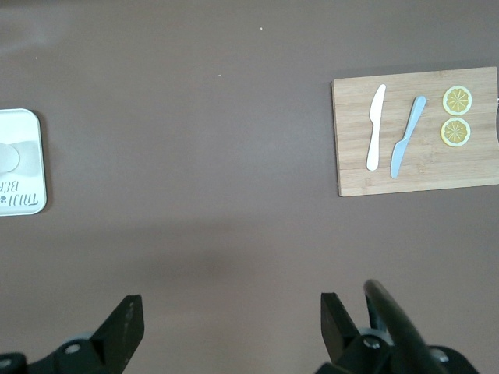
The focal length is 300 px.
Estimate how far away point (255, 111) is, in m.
0.62
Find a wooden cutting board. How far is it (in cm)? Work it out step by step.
Position in the image: (433, 165)
Endpoints: (413, 73), (422, 189)
Span in the image = √((422 - 413)² + (189 - 73)²) = 116 px
Real span ≈ 23.6 cm
Depth = focal length · real span / span in the image = 300 · 23.6 / 116 = 61.0 cm
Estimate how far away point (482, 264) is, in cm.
63.2
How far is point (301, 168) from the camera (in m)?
0.63
